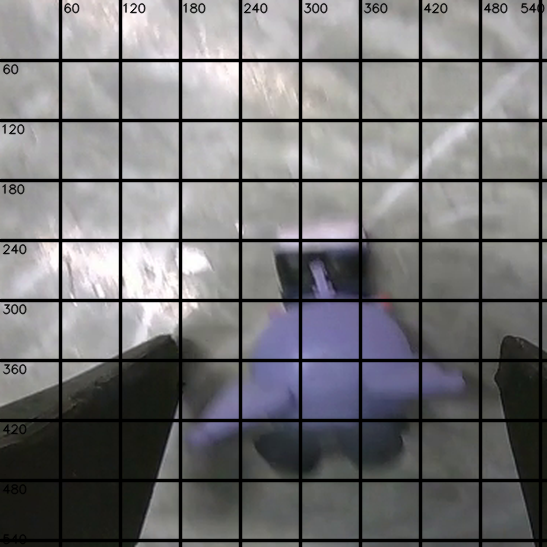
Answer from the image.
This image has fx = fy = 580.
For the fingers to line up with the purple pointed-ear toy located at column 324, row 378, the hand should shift 0.1 cm to the left.
